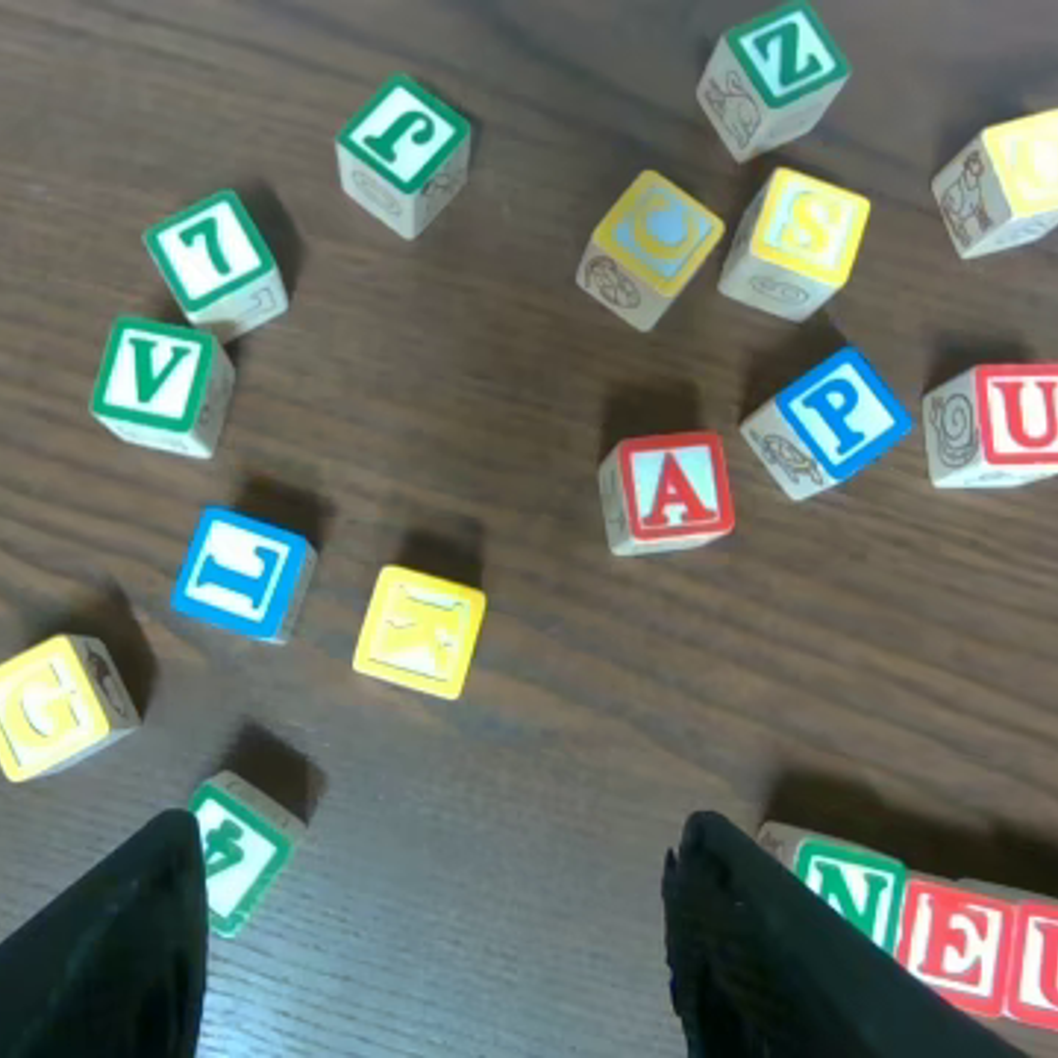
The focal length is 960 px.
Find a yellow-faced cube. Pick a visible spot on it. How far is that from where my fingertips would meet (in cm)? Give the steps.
Where the fingertips would meet: at (421, 868), depth: about 9.5 cm
Yellow-faced cube: at (54, 706), depth: about 25.4 cm
Forward = object depth - fingertip depth = 25.4 - 9.5 = 15.9 cm
Right of the fingertips: about -9.9 cm
Down from the fingertips: about 1.3 cm
Straight-line distance = sqrt(forward^2 + right^2 + down^2) = sqrt(15.9^2 + (-9.9)^2 + 1.3^2) = 18.8 cm
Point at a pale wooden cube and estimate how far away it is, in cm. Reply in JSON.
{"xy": [1021, 180], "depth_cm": 28.2}
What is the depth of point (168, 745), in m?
0.283
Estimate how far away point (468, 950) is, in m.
0.275
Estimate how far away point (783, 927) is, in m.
0.069
